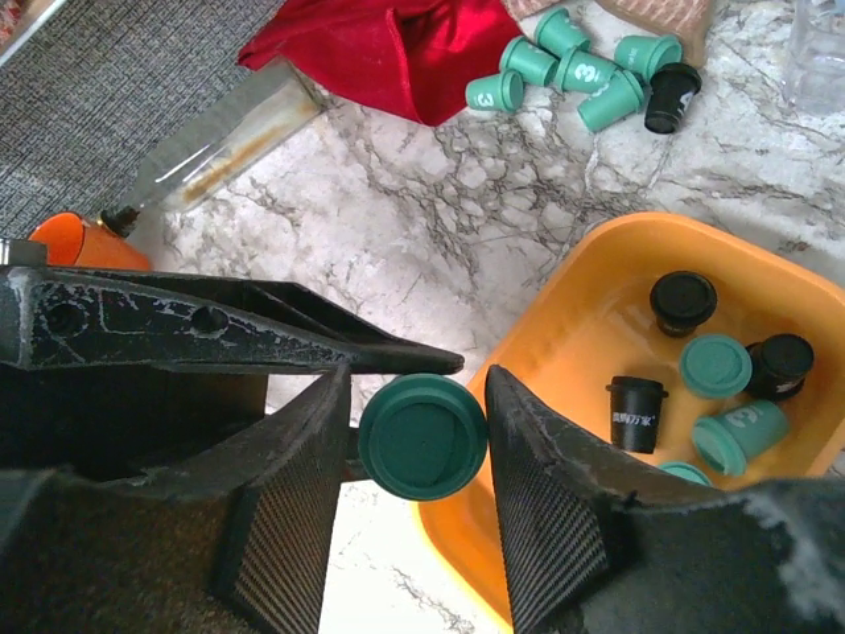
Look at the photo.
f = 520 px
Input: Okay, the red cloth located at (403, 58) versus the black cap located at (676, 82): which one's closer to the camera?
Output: black cap
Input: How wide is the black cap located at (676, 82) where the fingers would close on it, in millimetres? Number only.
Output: 30
